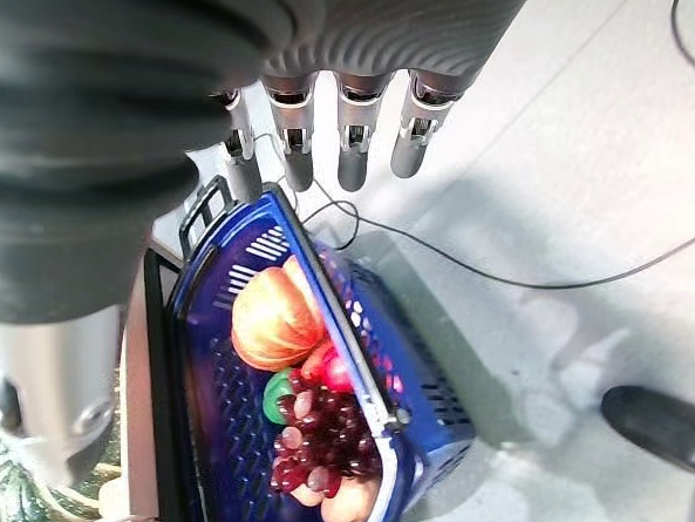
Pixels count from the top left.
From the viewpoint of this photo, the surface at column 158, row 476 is 407 mm away.
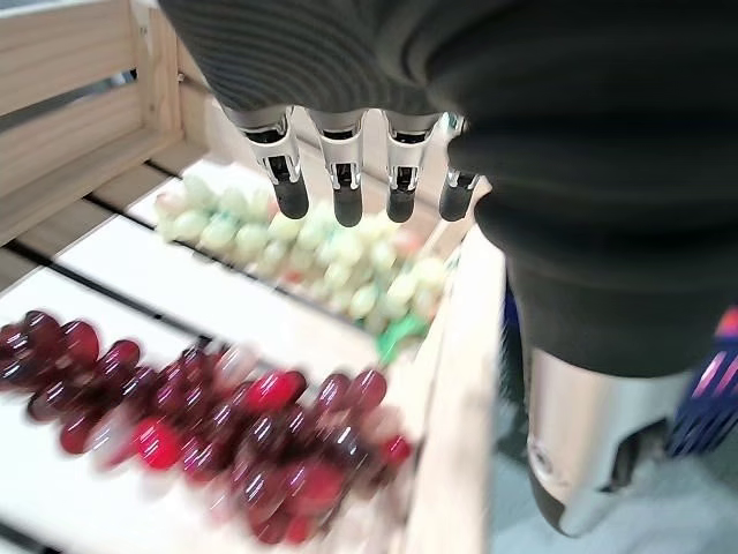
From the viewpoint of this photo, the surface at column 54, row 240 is 286 mm away.
